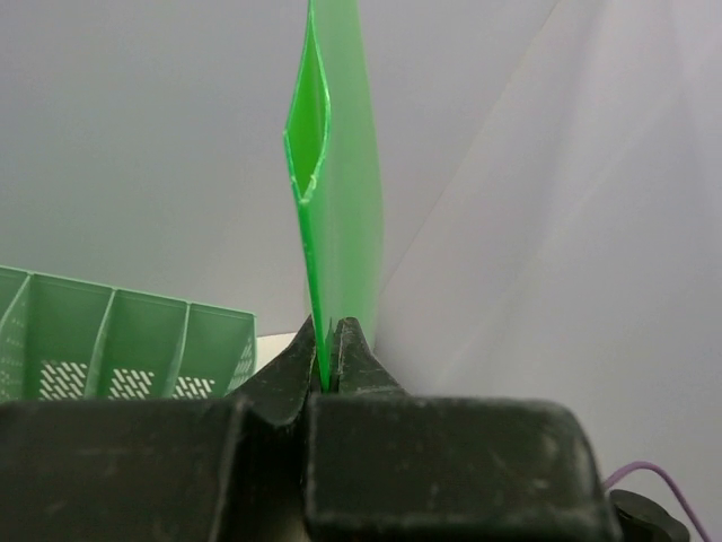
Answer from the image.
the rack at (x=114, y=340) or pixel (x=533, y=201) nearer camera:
The rack at (x=114, y=340).
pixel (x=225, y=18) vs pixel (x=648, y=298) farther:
Pixel (x=648, y=298).
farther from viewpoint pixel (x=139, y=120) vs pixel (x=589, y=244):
Pixel (x=589, y=244).
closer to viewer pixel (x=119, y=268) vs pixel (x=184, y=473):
Pixel (x=184, y=473).
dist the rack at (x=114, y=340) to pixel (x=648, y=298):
73.8 cm.
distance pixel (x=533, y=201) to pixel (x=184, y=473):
83.2 cm.
